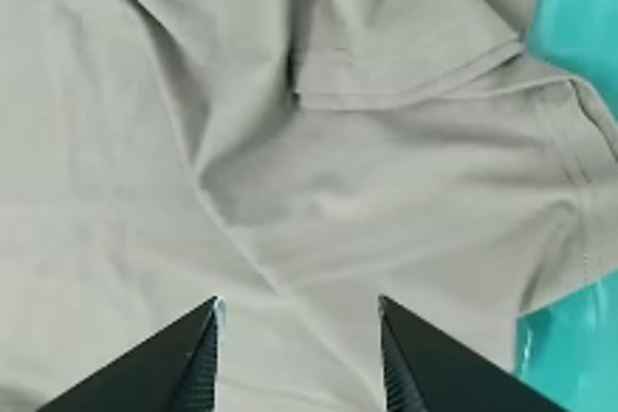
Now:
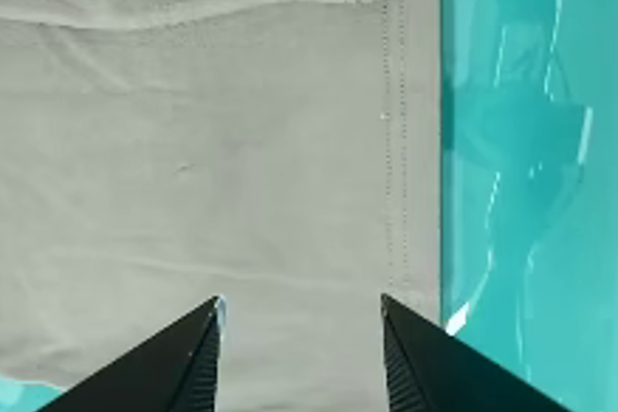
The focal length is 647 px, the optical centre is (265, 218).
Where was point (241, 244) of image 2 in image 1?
hidden
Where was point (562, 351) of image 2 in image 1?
out of view
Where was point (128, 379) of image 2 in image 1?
on the gripper
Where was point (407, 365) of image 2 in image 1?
on the gripper
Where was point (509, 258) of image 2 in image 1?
out of view
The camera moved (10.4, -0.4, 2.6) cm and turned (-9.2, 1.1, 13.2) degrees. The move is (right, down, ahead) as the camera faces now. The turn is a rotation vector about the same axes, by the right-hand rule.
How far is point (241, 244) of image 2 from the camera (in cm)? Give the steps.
Same point in image 1: hidden, so can't triangulate
Depth by eye: about 31.2 cm
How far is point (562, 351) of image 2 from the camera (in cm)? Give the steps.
Same point in image 1: out of view, so can't triangulate
Depth by eye: about 28.4 cm
